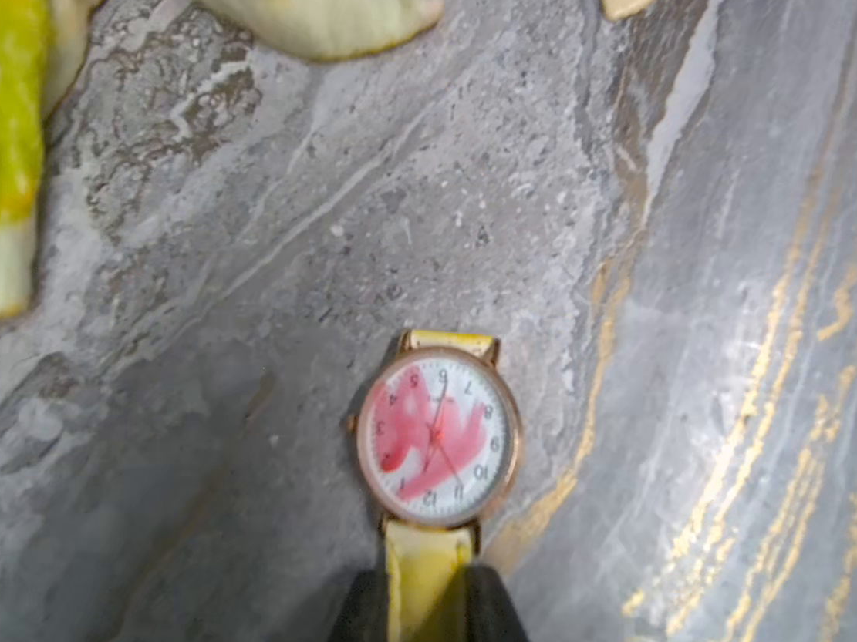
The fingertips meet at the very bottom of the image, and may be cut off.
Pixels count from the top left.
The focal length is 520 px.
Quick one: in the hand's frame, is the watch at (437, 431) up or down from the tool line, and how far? Up 2.5 cm.
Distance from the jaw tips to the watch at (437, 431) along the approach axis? 1.5 cm.
